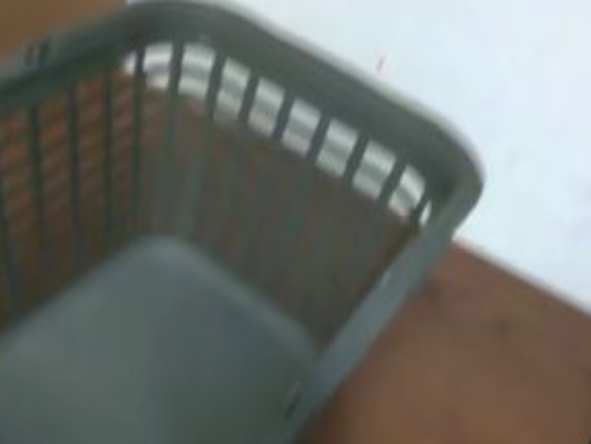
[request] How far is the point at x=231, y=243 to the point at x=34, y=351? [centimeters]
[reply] The actual distance between the point at x=231, y=243 and the point at x=34, y=351 is close to 20 centimeters.
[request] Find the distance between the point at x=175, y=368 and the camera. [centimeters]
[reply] The point at x=175, y=368 has a depth from the camera of 59 centimeters.
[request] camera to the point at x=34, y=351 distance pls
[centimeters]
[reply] From the viewpoint of this photo, the point at x=34, y=351 is 57 centimeters away.
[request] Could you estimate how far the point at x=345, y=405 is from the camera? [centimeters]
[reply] The point at x=345, y=405 is at a depth of 64 centimeters.
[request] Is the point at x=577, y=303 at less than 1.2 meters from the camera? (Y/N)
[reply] Y.
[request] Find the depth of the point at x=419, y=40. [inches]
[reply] The point at x=419, y=40 sits 29 inches from the camera.
